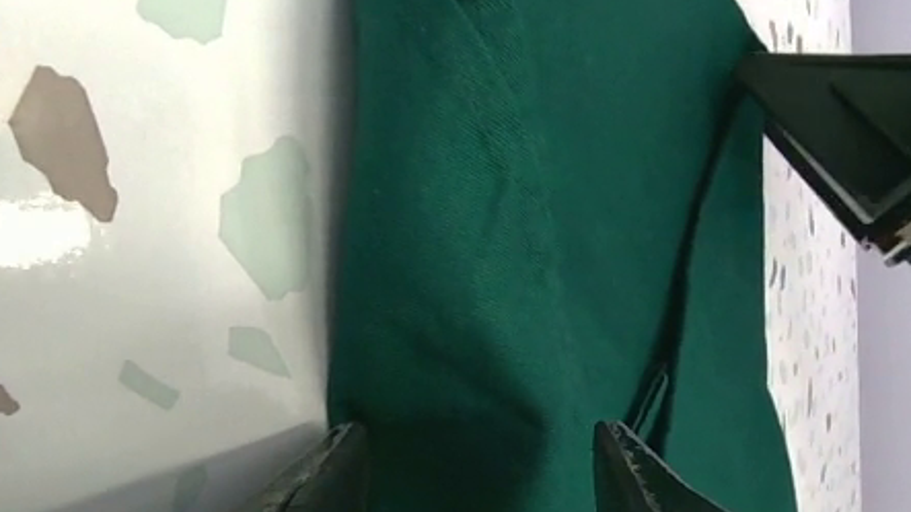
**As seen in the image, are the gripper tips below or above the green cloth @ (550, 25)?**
In the image, the gripper tips are below the green cloth @ (550, 25).

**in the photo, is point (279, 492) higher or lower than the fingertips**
Point (279, 492) is lower in the photo.

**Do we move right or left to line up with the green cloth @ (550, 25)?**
Going by the photo, right.

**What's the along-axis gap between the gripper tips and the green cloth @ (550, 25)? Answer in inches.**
About 4.5 inches along the axis.

